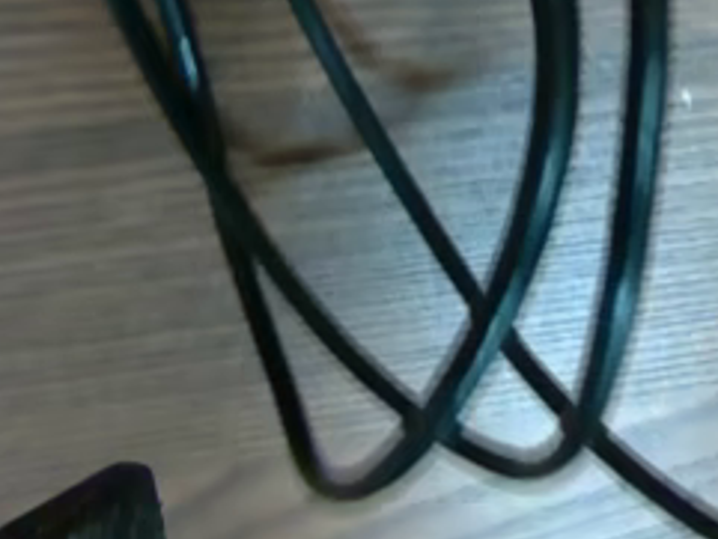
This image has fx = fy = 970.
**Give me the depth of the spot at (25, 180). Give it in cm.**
I'd estimate 20.1 centimeters.

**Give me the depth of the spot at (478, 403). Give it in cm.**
I'd estimate 22.9 centimeters.

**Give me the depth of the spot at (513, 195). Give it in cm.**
I'd estimate 19.6 centimeters.

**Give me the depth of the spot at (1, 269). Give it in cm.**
I'd estimate 21.3 centimeters.

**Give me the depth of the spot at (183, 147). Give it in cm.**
I'd estimate 19.3 centimeters.

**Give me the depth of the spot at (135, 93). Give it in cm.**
I'd estimate 18.9 centimeters.

